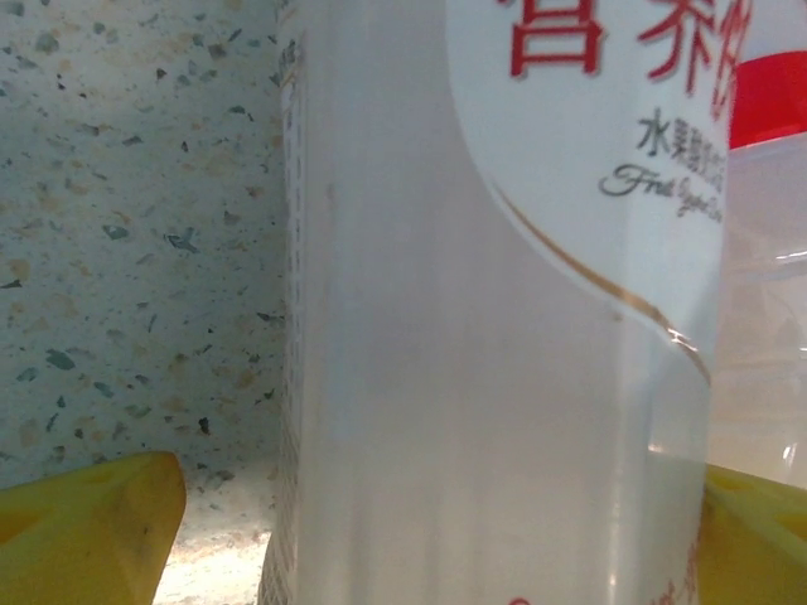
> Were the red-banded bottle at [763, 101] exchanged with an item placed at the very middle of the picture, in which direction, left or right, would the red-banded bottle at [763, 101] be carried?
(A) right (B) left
B
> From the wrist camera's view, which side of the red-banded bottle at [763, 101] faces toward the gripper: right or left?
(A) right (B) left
B
